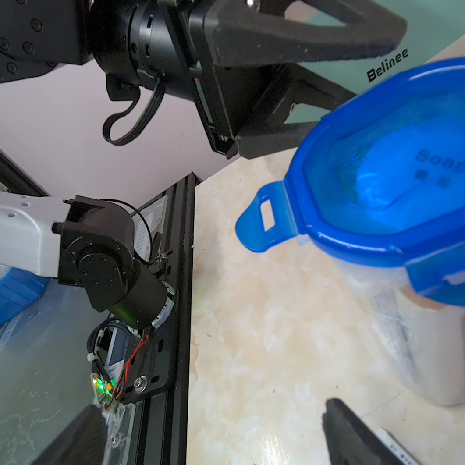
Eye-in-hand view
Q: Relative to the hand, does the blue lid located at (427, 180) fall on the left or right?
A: right
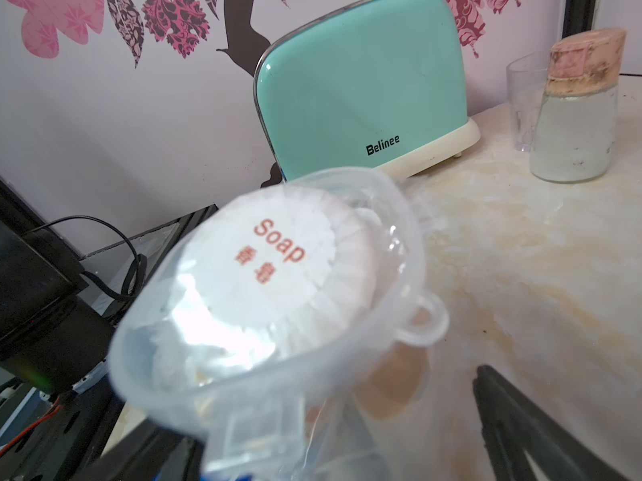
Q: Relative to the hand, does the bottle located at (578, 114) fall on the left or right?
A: right
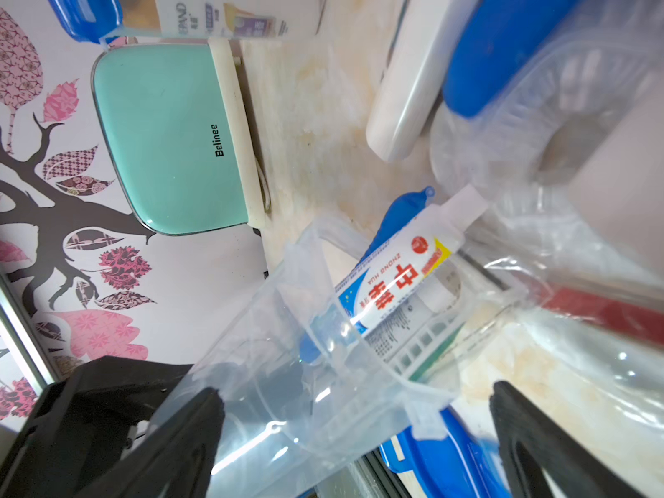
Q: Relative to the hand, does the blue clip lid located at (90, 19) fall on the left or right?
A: left
